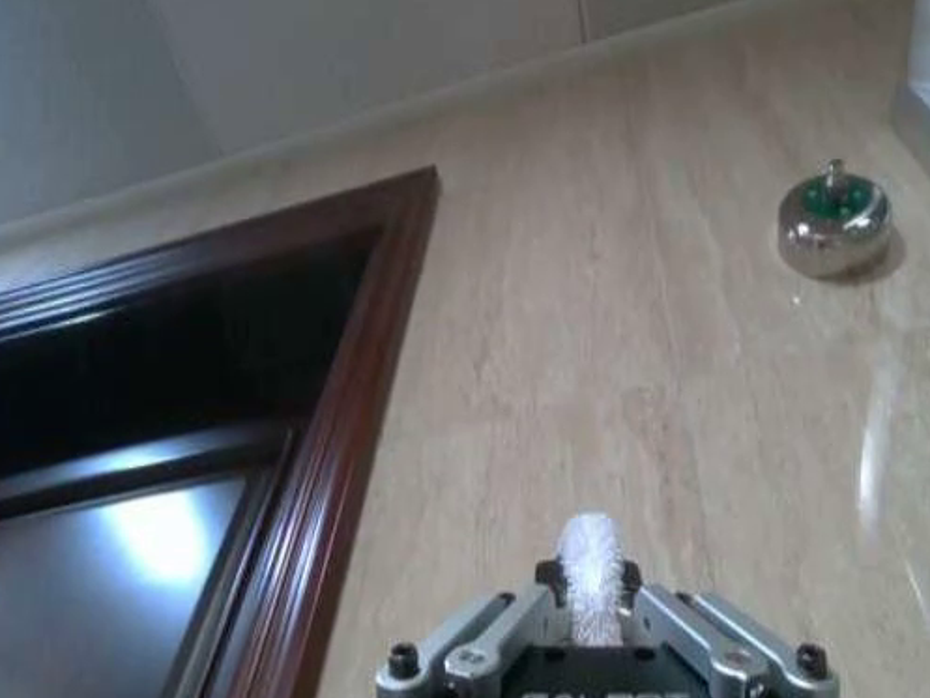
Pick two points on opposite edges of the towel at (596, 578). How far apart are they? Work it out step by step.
Physical size: about 1.8 cm
Opposite edges: (566, 578), (622, 578)
Size in pixels = 622 - 566 = 56 px
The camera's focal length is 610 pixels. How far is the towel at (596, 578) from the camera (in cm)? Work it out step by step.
Distance = focal length * physical size / size in pixels = 610 * 1.8 / 56 = 19.6 cm
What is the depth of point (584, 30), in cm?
90.2
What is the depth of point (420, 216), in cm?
71.9
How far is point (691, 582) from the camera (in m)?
0.36
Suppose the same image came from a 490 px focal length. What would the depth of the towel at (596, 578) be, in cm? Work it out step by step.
Distance = focal length * physical size / size in pixels = 490 * 1.8 / 56 = 15.8 cm
